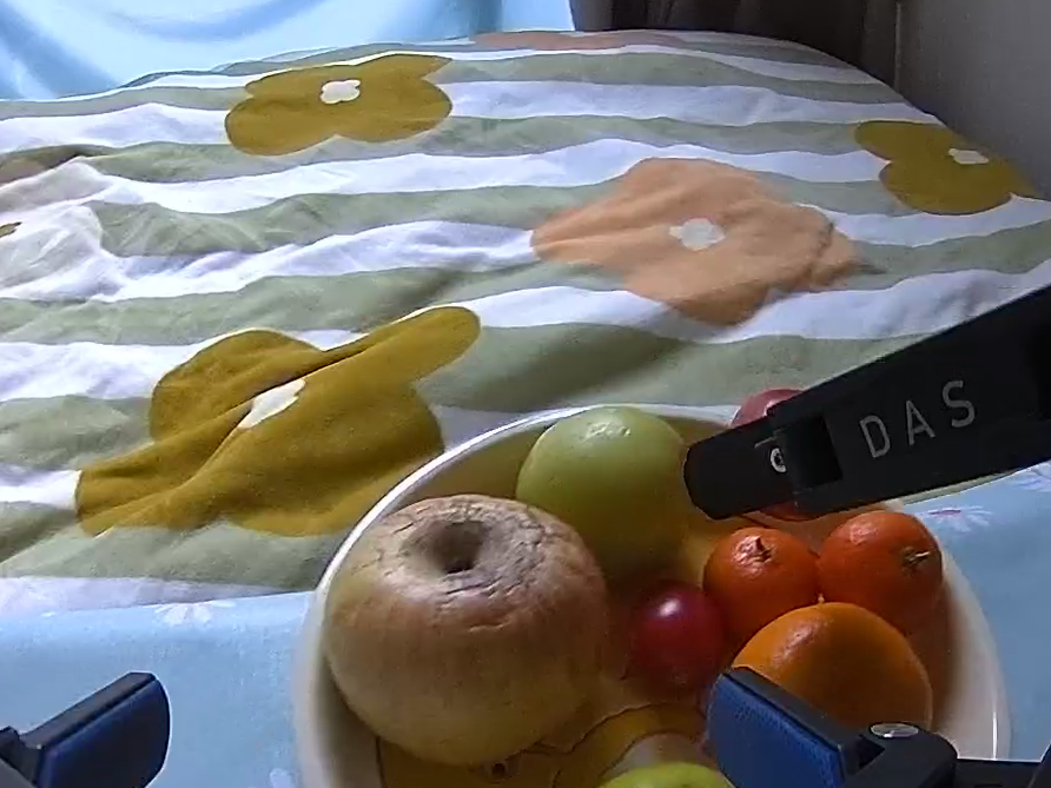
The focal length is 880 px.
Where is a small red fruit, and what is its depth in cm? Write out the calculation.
Pixel: (678, 636)
Opposite edges: (679, 588), (679, 687)
Apparent size = 687 - 588 = 99 px
True size ≈ 2.8 cm
Distance = focal length × true size / apparent size = 880 × 2.8 / 99 = 24.9 cm
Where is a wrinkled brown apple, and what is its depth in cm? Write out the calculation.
Pixel: (465, 618)
Opposite edges: (325, 620), (612, 641)
Apparent size = √((612 - 325)² + (641 - 620)²) = 288 px
True size ≈ 7.2 cm
Distance = focal length × true size / apparent size = 880 × 7.2 / 288 = 22.0 cm
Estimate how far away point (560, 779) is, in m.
0.237
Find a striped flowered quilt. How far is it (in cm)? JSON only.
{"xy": [213, 255], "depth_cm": 79.9}
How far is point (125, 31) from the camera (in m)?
1.283
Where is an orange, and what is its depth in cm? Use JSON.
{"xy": [853, 677], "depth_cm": 20.0}
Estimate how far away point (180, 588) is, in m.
0.511
